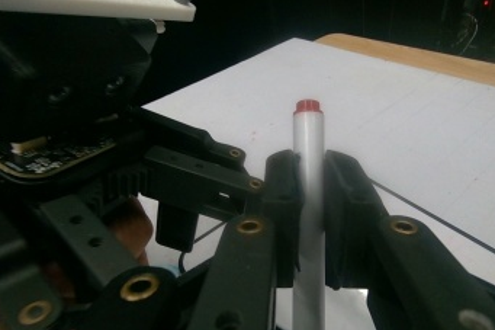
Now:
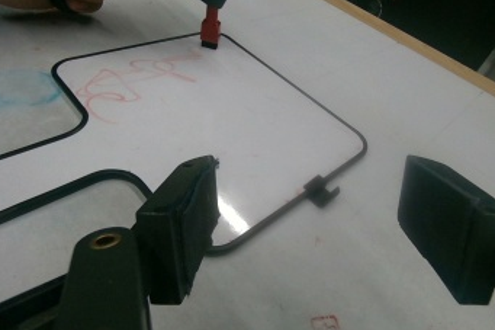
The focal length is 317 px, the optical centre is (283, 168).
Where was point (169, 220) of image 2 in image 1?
on the gripper
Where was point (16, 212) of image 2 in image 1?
out of view
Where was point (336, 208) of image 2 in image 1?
out of view
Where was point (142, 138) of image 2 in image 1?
out of view
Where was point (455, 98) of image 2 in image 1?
out of view
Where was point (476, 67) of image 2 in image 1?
out of view
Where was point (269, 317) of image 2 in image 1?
out of view
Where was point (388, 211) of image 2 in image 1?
out of view
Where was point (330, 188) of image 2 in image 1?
out of view
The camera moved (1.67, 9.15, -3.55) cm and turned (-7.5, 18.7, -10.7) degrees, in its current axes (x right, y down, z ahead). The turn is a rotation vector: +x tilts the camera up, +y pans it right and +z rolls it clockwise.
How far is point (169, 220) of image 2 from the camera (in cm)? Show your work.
Same point in image 1: it moves with the camera, so can't triangulate
Depth by eye ≈ 6.8 cm
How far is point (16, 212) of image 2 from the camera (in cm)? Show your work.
Same point in image 1: out of view, so can't triangulate
Depth by eye ≈ 15.6 cm
